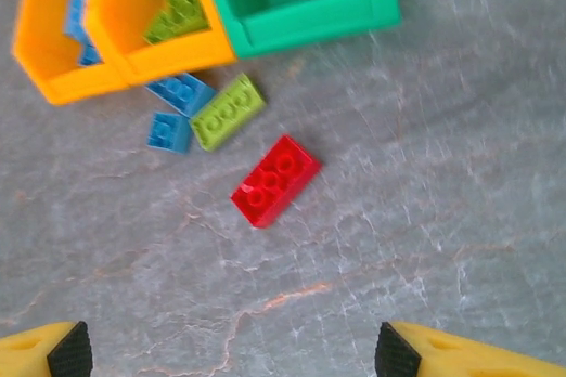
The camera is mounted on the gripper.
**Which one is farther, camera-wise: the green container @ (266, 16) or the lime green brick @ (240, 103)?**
lime green brick

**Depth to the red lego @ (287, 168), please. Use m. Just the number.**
0.304

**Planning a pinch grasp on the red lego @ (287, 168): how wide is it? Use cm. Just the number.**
3.4

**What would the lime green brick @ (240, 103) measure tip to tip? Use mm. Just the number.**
65

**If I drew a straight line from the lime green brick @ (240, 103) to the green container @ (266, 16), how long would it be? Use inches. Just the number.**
2.9

